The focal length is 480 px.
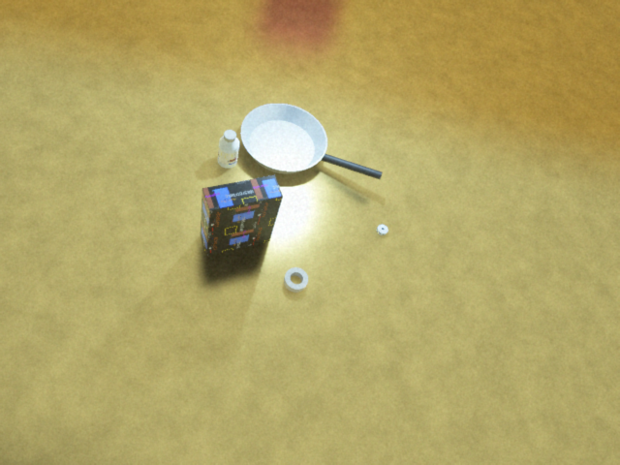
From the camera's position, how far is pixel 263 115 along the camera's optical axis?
1380 mm

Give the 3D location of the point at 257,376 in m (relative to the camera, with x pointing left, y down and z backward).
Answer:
(0.113, 0.307, -1.033)

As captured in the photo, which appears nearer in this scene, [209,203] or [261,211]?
[209,203]

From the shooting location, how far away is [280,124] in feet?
4.595

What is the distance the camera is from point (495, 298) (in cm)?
126.3

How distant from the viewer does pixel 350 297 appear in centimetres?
117.4

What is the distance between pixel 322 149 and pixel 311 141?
6.2cm

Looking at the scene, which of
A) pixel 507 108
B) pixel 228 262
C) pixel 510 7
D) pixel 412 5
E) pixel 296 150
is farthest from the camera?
pixel 510 7

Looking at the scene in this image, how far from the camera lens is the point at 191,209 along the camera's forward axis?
3.941ft

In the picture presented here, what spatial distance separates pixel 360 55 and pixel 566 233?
0.867 metres

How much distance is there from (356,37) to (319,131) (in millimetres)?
513

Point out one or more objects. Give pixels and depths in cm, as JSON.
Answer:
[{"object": "bottle", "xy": [228, 149], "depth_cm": 122.4}, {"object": "box", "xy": [239, 214], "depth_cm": 103.5}, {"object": "pan", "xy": [290, 140], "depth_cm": 137.7}]

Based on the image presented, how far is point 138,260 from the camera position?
3.628ft

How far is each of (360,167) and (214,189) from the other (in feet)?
1.500

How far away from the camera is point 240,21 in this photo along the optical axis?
62.77 inches

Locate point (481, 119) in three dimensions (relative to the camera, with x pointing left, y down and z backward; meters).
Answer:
(-0.572, -0.375, -1.609)

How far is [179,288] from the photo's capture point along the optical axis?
109.4 centimetres

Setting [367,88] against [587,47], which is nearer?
[367,88]
